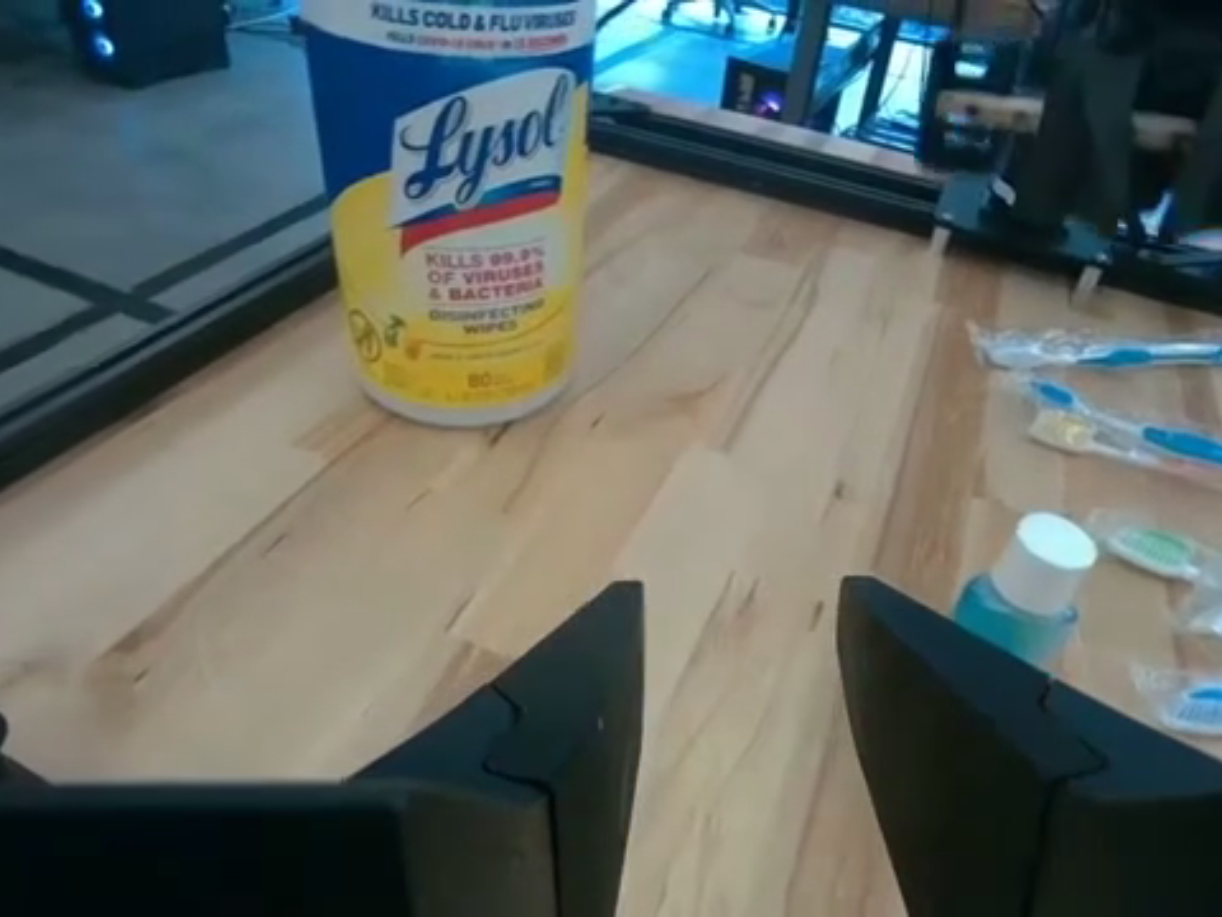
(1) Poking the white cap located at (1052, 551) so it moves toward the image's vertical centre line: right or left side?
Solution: right
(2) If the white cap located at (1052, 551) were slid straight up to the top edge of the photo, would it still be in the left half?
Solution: no
